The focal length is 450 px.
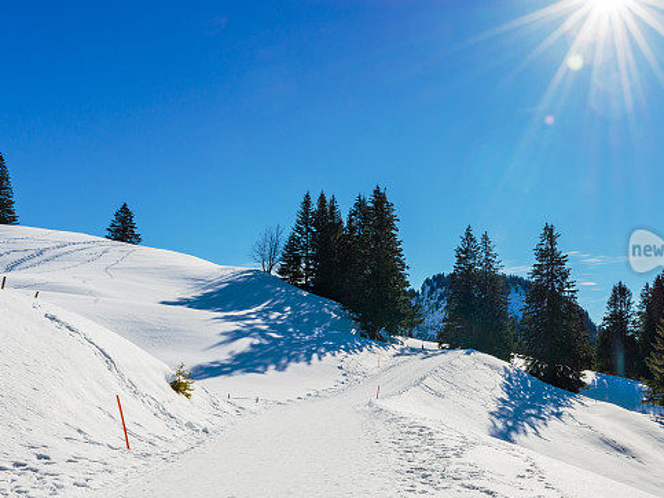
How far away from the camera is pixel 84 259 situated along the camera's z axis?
6130 cm

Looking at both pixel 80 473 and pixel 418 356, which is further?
pixel 418 356

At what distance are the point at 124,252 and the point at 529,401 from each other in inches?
2318

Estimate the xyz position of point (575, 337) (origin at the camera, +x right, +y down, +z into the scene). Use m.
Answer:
(20.18, 7.33, 34.74)

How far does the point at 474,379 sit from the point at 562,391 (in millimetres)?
7404

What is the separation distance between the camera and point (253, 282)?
5741 centimetres

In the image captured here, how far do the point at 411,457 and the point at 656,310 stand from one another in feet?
183

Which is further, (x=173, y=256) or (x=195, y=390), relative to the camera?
(x=173, y=256)

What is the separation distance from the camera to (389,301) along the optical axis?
4955 centimetres

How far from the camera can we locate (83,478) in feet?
33.9

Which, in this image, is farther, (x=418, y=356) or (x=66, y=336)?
(x=418, y=356)

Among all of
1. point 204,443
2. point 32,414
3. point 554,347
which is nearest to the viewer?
point 32,414

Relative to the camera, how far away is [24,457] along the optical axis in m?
10.7

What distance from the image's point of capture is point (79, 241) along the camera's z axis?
7232 centimetres

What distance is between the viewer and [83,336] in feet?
65.4

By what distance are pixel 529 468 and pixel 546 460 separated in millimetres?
3075

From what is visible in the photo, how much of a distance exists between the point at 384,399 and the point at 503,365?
14.5m

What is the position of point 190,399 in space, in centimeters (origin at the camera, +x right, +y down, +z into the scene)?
(-612, 675, 2094)

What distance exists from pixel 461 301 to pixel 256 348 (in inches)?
1019

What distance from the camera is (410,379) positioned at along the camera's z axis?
90.9ft

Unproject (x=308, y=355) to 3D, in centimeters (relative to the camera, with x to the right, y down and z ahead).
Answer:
(-167, 911, 3867)

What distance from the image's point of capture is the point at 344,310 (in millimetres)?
53828

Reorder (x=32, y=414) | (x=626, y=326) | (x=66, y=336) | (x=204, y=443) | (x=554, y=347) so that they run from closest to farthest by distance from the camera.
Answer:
1. (x=32, y=414)
2. (x=204, y=443)
3. (x=66, y=336)
4. (x=554, y=347)
5. (x=626, y=326)
